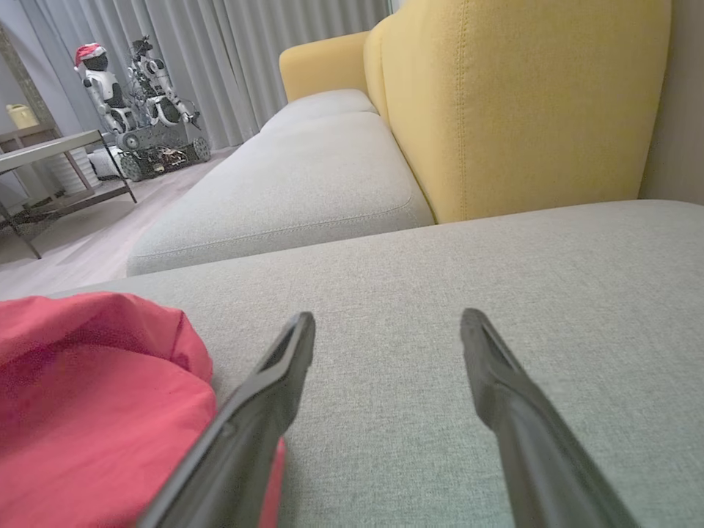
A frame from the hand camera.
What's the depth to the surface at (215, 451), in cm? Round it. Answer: About 7cm
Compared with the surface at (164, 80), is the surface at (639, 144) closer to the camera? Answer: Yes
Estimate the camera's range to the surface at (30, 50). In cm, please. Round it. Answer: About 309cm
